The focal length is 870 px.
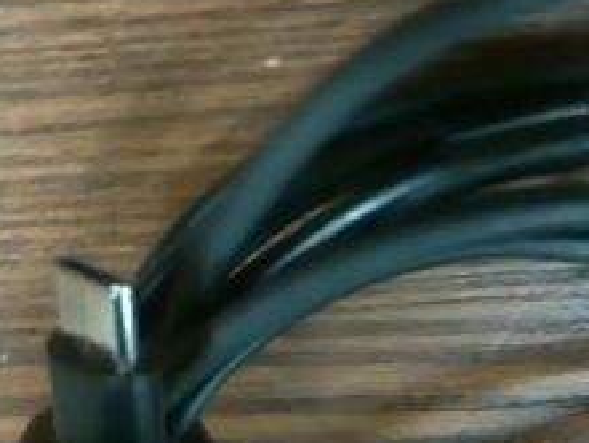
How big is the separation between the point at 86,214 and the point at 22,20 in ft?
0.069

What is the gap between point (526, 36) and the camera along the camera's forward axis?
0.291 feet

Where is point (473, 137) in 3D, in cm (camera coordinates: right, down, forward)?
(1.7, -0.8, 8.8)

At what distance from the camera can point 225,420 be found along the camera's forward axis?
9.9 cm

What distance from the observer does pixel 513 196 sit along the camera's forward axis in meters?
0.091

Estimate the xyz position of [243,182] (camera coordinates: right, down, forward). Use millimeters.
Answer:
(-5, -4, 86)

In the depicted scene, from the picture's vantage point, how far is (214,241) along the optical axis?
86mm

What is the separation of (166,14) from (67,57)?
0.42 inches

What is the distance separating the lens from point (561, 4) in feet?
0.290

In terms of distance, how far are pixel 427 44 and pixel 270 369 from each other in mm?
39

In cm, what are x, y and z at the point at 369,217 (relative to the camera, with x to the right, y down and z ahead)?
(0.7, -0.1, 8.8)

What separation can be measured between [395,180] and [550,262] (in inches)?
0.87

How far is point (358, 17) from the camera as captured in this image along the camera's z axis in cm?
8.7

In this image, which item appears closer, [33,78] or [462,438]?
[33,78]

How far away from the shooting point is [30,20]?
0.081 m

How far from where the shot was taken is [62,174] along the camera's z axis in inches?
3.41

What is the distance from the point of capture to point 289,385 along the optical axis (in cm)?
9.9

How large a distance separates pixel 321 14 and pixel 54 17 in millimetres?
26

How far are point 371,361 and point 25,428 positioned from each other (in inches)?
1.55
